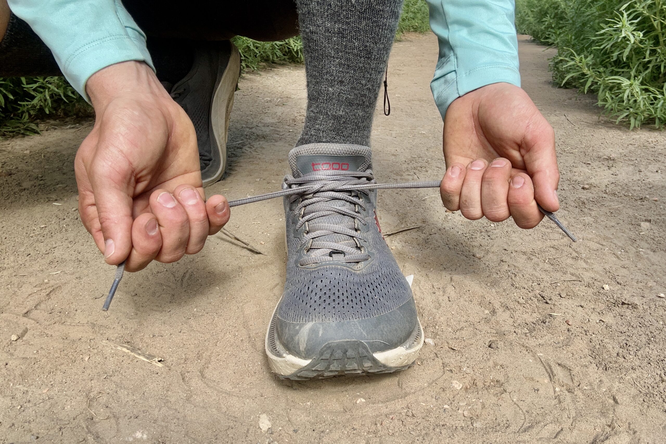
[INFO] range the gray running shoe located at [339, 277] to the rubber outsole located at [341, 357] (millimeters): 69
[INFO] the gray running shoe located at [339, 277] breadth (millimeters): 88
[INFO] depth to the gray running shoe located at [339, 277] (millimeters): 488
